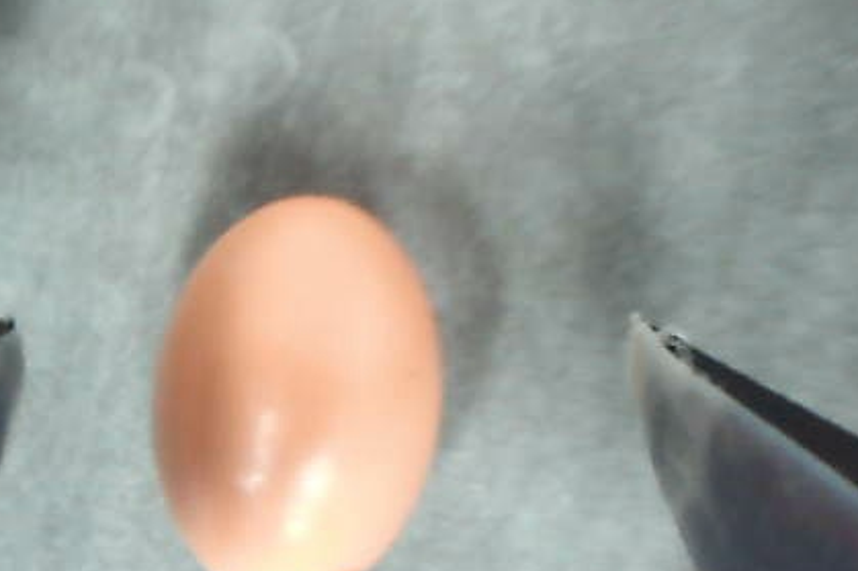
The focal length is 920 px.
Operator: Alignment to the brown egg, two components please: lateral and vertical.
Robot: left 6 millimetres, down 2 millimetres
